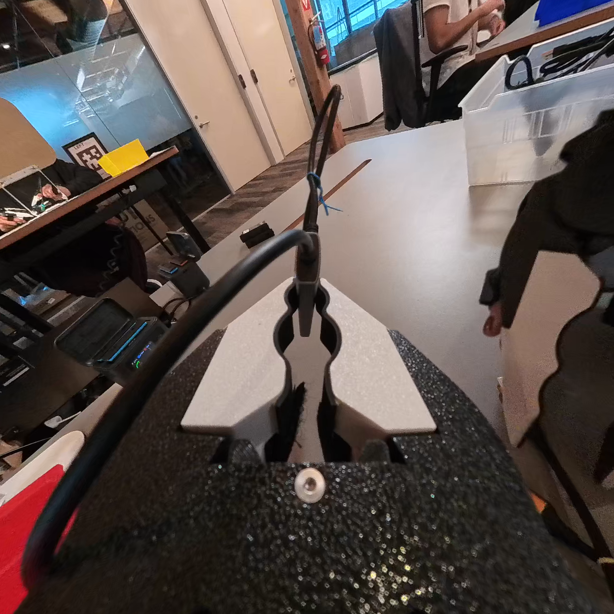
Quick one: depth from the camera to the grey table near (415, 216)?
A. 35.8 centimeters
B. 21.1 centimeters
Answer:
A. 35.8 centimeters
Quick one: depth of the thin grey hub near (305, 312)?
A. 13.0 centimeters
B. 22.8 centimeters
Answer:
A. 13.0 centimeters
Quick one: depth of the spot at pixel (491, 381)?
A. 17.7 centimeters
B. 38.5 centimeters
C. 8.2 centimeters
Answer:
A. 17.7 centimeters
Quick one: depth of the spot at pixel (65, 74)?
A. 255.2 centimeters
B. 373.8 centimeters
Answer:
A. 255.2 centimeters
